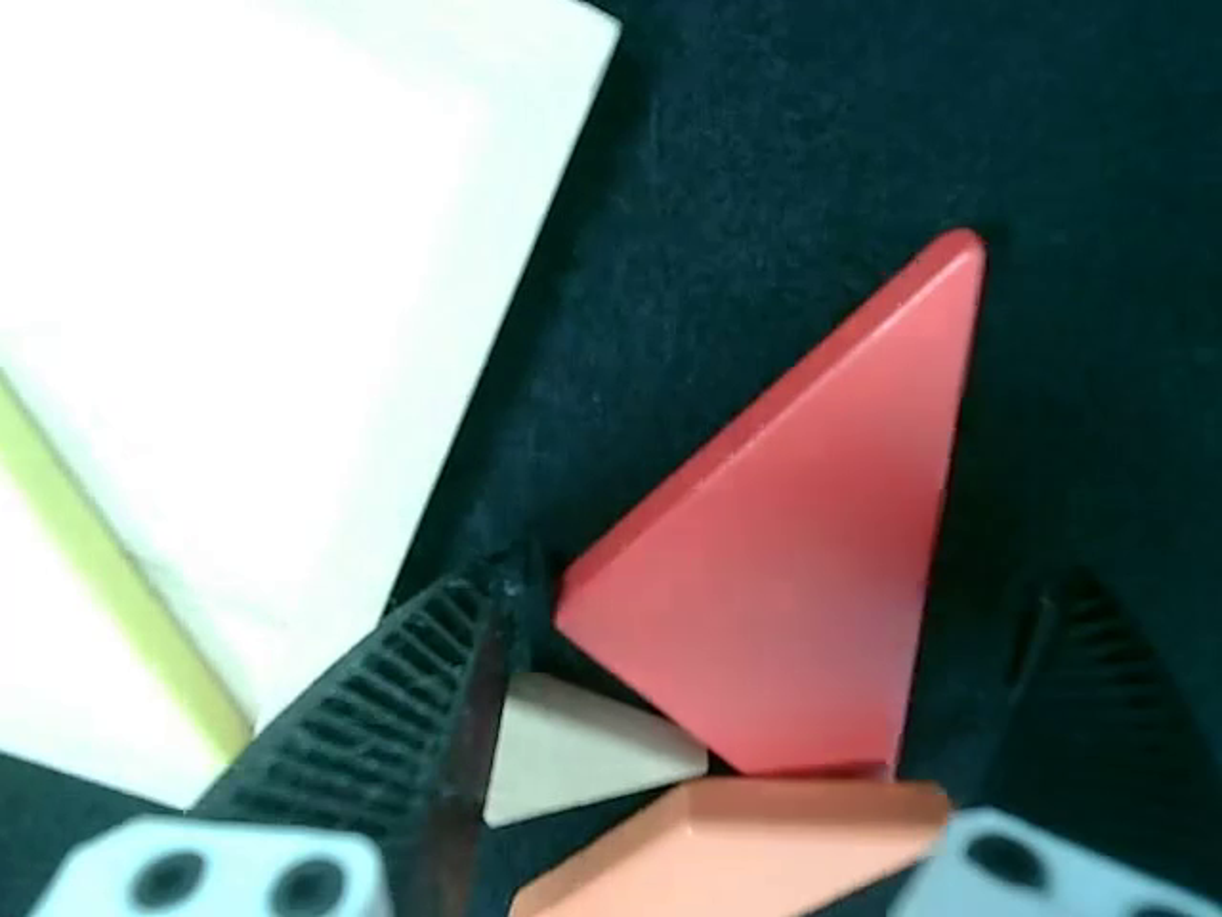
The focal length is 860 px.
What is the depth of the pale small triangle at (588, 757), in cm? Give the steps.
Real size ≈ 1.8 cm
Endpoints: (570, 684), (599, 801)
Size in pixels = √((599 − 570)² + (801 − 684)²) = 121 px
Distance from the camera = focal length × real size ÷ size in pixels = 860 × 1.8 ÷ 121 = 12.8 cm
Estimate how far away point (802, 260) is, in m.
0.10
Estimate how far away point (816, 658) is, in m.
0.12
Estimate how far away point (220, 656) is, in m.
0.13
